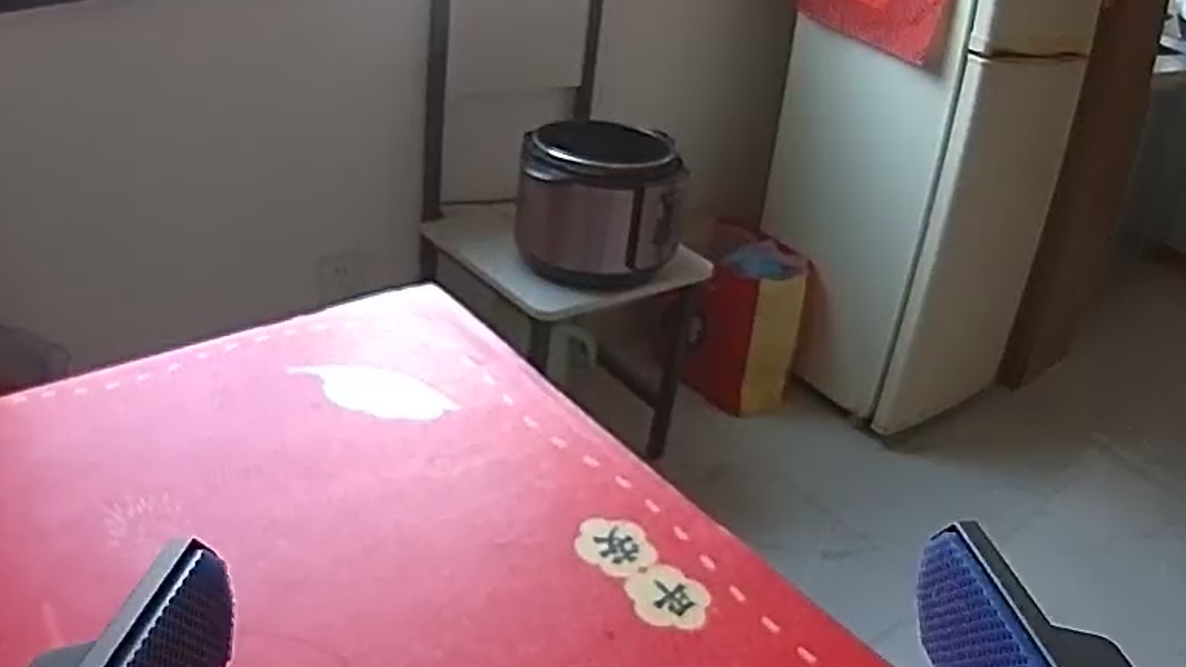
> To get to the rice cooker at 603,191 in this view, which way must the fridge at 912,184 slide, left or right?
left
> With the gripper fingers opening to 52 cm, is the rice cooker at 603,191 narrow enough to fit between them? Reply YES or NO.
YES
